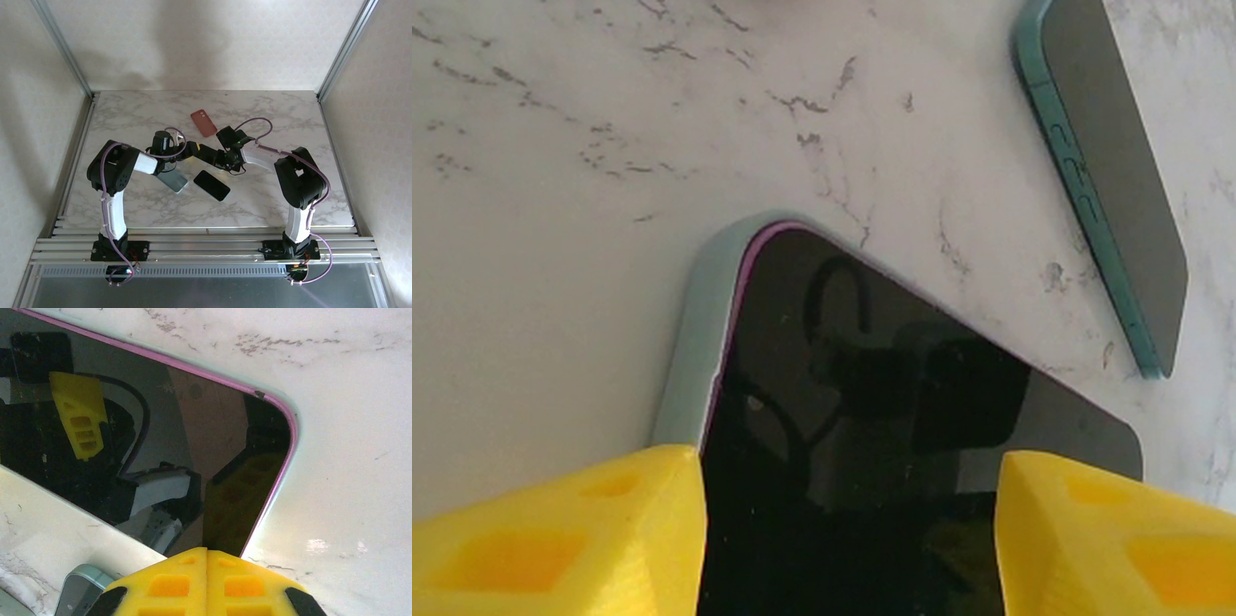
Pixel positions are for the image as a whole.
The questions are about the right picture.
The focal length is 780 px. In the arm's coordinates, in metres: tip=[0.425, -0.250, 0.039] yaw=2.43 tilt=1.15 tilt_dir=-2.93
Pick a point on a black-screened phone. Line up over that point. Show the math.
Black-screened phone: pixel (886, 470)
Spot straight below the gripper: (753, 488)
Error right in the picture: about 0.030 m
Error up in the picture: about 0.003 m
Picture right, in the arm's axes = (cos(yaw), sin(yaw)) = (cos(2.43), sin(2.43)) = (-0.757, 0.653)
Picture up, in the arm's axes = (-sin(yaw), cos(yaw)) = (-0.653, -0.757)
Move = error right * picture right + error up * picture up = 0.030 * (-0.757, 0.653) + 0.003 * (-0.653, -0.757) = (-0.025, 0.017) m
Goal = tip + move = (0.425, -0.250) + (-0.025, 0.017) = (0.400, -0.233) m
Distance to move = sqrt((-0.025)^2 + 0.017^2) = 0.030 m
Lined up before the move (within 0.02 m)? 0.030 >= 0.02, so no
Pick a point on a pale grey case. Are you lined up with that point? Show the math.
Pale grey case: pixel (689, 362)
Spot straight below the gripper: (753, 488)
Error right in the picture: about -0.008 m
Error up in the picture: about 0.017 m
Picture right, in the arm's axes = (cos(yaw), sin(yaw)) = (cos(2.43), sin(2.43)) = (-0.757, 0.653)
Picture up, in the arm's axes = (-sin(yaw), cos(yaw)) = (-0.653, -0.757)
Move = error right * picture right + error up * picture up = -0.008 * (-0.757, 0.653) + 0.017 * (-0.653, -0.757) = (-0.005, -0.018) m
Goal = tip + move = (0.425, -0.250) + (-0.005, -0.018) = (0.420, -0.268) m
Distance to move = sqrt((-0.005)^2 + (-0.018)^2) = 0.019 m
Lined up (within 0.02 m)? 0.019 < 0.02, so yes
